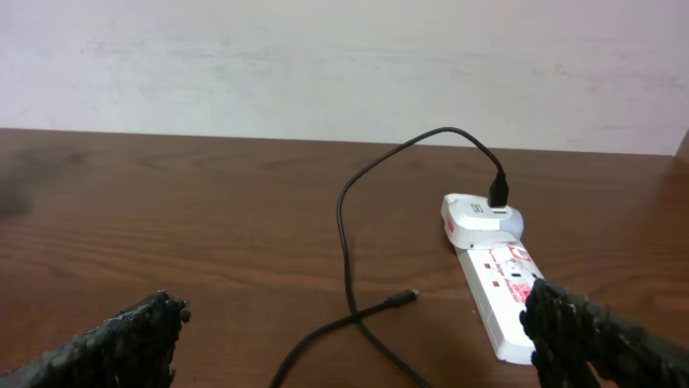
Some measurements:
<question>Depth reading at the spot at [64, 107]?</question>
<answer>roughly 60 centimeters</answer>
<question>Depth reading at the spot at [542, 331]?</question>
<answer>roughly 9 centimeters</answer>
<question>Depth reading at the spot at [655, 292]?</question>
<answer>roughly 32 centimeters</answer>
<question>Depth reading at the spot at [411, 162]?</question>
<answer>roughly 54 centimeters</answer>
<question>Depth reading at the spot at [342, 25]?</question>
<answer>roughly 52 centimeters</answer>
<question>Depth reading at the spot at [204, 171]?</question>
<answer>roughly 50 centimeters</answer>
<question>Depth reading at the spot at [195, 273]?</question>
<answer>roughly 33 centimeters</answer>
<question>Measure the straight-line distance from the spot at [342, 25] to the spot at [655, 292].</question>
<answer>roughly 49 centimeters</answer>
